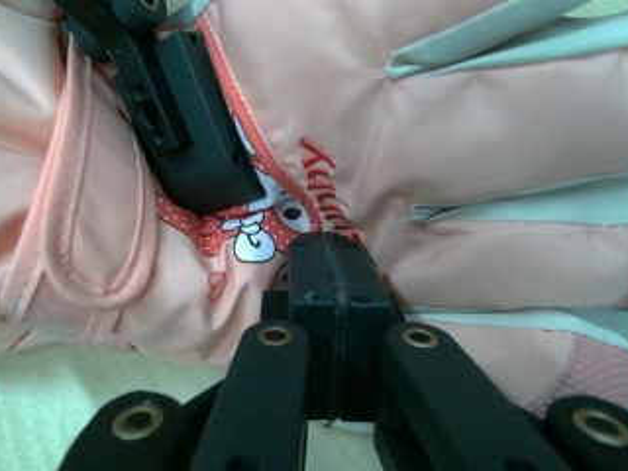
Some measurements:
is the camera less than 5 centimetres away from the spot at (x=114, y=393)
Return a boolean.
false

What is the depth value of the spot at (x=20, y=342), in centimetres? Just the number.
11.9

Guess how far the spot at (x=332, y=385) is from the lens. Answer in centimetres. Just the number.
7.8

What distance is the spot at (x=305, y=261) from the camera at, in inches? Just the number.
3.5

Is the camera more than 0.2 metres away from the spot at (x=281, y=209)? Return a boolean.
false

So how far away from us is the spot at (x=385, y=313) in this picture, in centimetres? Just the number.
7.5

